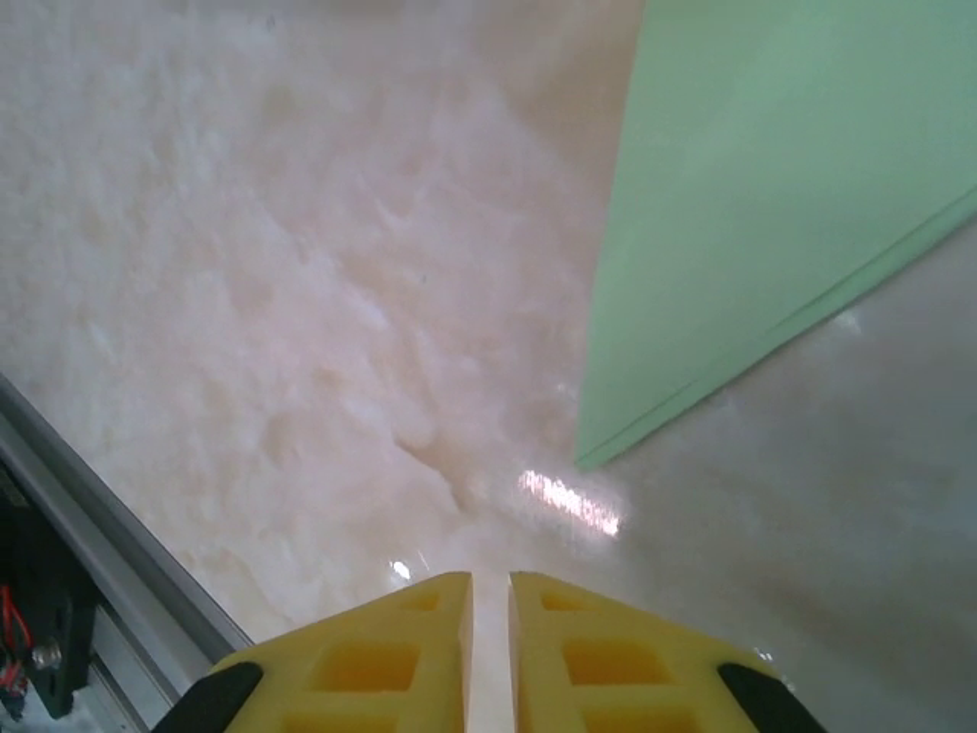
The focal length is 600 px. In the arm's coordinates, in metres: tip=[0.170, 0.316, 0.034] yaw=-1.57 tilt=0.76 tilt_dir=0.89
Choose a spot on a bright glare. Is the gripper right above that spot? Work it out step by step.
Bright glare: at (573, 501)
Going straight down, the gripper lands at: (573, 557)
Error right in the image: about 0.000 m
Error up in the image: about 0.011 m
Image right, in the arm's axes = (cos(yaw), sin(yaw)) = (cos(-1.57), sin(-1.57)) = (0.001, -1.000)
Image up, in the arm's axes = (-sin(yaw), cos(yaw)) = (1.000, 0.001)
Move = error right * image right + error up * image up = 0.000 * (0.001, -1.000) + 0.011 * (1.000, 0.001) = (0.011, 0.000) m
Target = tip + move = (0.170, 0.316) + (0.011, 0.000) = (0.181, 0.316) m
Length of the move = sqrt(0.011^2 + 0.000^2) = 0.011 m
Lined up (within 0.02 m)? 0.011 < 0.02, so yes
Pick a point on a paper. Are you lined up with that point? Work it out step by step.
Paper: at (794, 168)
Going straight down, the gripper lands at: (573, 557)
Error right in the image: about 0.039 m
Error up in the image: about 0.066 m
Image right, in the arm's axes = (cos(yaw), sin(yaw)) = (cos(-1.57), sin(-1.57)) = (0.001, -1.000)
Image up, in the arm's axes = (-sin(yaw), cos(yaw)) = (1.000, 0.001)
Move = error right * image right + error up * image up = 0.039 * (0.001, -1.000) + 0.066 * (1.000, 0.001) = (0.066, -0.039) m
Target = tip + move = (0.170, 0.316) + (0.066, -0.039) = (0.236, 0.277) m
Length of the move = sqrt(0.066^2 + (-0.039)^2) = 0.077 m
Lined up (within 0.02 m)? 0.077 >= 0.02, so no
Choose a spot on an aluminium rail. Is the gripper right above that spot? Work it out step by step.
Aluminium rail: at (107, 504)
Going straight down, the gripper lands at: (573, 557)
Error right in the image: about -0.213 m
Error up in the image: about -0.018 m (measured parallel to the ground, though from here the point appears above the landing spot)
Image right, in the arm's axes = (cos(yaw), sin(yaw)) = (cos(-1.57), sin(-1.57)) = (0.001, -1.000)
Image up, in the arm's axes = (-sin(yaw), cos(yaw)) = (1.000, 0.001)
Move = error right * image right + error up * image up = -0.213 * (0.001, -1.000) + (-0.018) * (1.000, 0.001) = (-0.018, 0.213) m
Target = tip + move = (0.170, 0.316) + (-0.018, 0.213) = (0.152, 0.529) m
Length of the move = sqrt((-0.018)^2 + 0.213^2) = 0.214 m
Lined up (within 0.02 m)? 0.214 >= 0.02, so no
